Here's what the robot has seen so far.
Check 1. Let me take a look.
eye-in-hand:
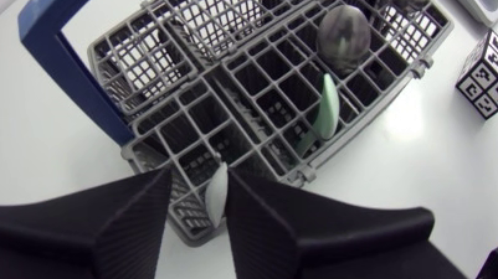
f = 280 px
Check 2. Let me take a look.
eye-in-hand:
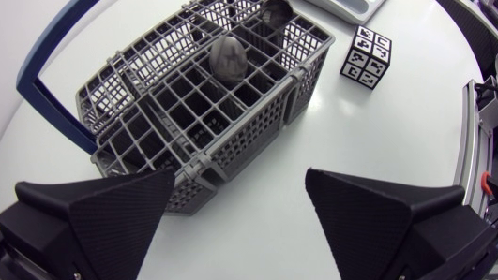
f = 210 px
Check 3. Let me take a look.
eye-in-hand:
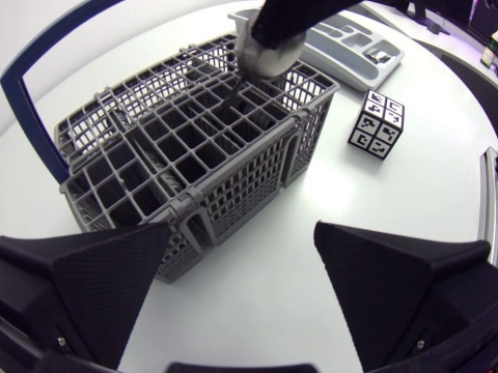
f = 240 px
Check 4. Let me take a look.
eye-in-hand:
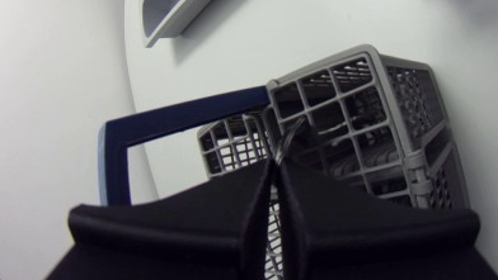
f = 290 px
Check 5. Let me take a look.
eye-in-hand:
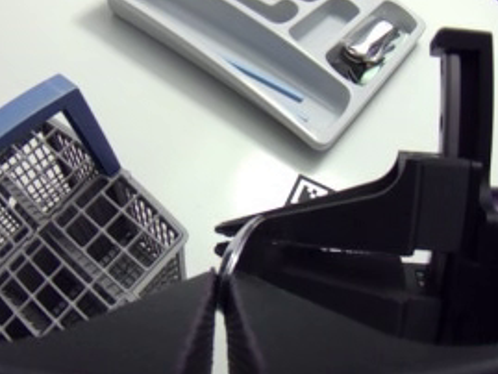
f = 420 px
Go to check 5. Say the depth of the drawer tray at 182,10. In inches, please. 20.0 inches.
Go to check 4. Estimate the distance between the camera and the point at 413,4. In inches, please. 7.1 inches.
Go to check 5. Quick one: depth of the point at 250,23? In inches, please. 18.0 inches.
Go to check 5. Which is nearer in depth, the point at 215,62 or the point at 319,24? The point at 215,62.
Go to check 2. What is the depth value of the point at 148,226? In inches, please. 2.9 inches.
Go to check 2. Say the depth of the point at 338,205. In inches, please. 3.1 inches.
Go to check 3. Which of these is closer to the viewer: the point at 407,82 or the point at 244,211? The point at 244,211.
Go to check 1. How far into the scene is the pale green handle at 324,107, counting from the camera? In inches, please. 4.5 inches.
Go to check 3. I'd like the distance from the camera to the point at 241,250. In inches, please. 9.0 inches.
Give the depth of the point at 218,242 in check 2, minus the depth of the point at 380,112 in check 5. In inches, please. -9.7 inches.
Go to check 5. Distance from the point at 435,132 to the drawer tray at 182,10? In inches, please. 13.9 inches.
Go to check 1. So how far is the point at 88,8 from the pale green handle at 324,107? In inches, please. 15.3 inches.
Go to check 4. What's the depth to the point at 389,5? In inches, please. 7.7 inches.
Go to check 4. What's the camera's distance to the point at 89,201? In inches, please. 21.0 inches.
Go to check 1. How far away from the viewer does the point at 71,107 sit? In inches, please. 11.2 inches.
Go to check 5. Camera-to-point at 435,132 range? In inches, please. 18.2 inches.
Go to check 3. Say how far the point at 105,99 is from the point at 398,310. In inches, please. 9.3 inches.
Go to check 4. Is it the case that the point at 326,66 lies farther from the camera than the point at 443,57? No.
